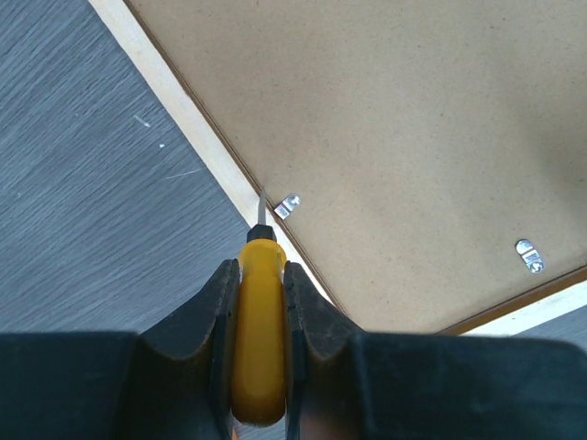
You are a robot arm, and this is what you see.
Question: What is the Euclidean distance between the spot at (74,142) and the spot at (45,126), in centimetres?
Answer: 2.0 centimetres

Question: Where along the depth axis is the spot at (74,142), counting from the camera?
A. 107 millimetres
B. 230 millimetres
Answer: B

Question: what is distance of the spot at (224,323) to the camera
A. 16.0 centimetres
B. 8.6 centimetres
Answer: B

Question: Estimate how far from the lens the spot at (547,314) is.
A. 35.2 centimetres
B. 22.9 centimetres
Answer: B

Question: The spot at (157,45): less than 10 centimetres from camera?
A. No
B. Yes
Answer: A

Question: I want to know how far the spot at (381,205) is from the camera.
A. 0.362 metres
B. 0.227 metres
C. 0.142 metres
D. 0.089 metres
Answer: B

